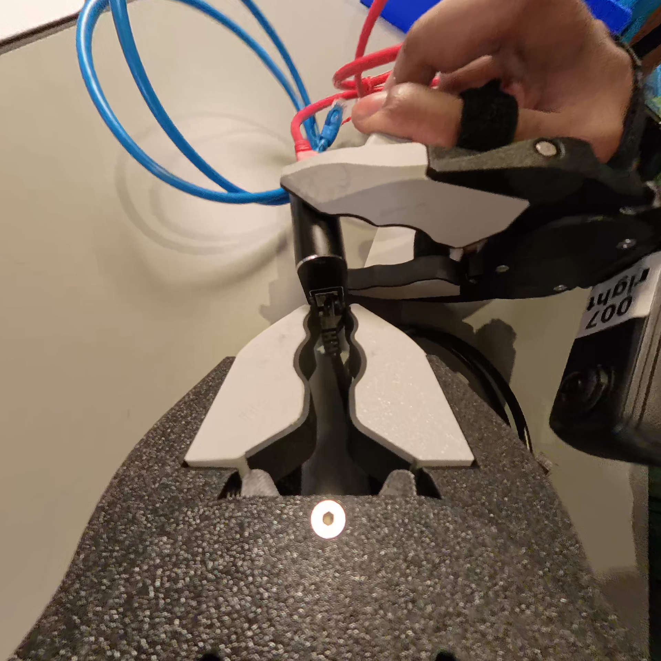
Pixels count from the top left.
camera range to the point at 579,339 (m) ... 0.130
far object the point at 647,265 vs the point at 349,424 ... point at 647,265
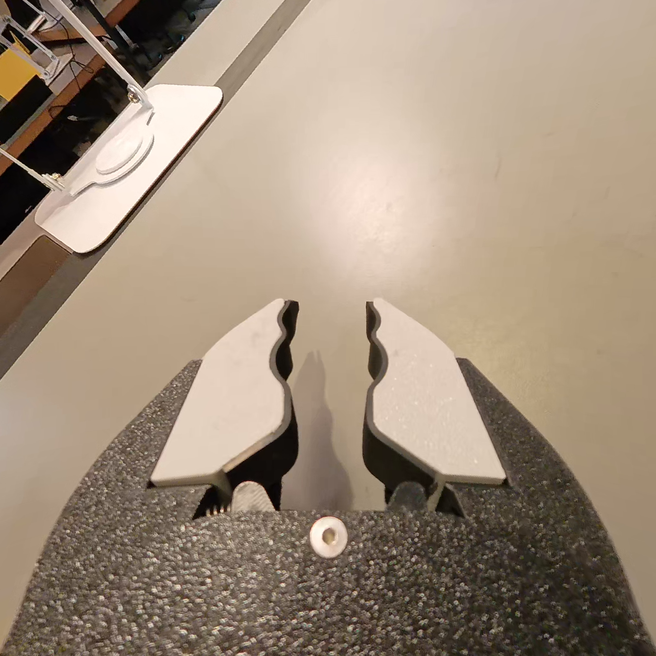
camera range to the point at 384,327 (m) ... 0.106
far object the point at 489,210 vs the point at 159,437 ... point at 489,210
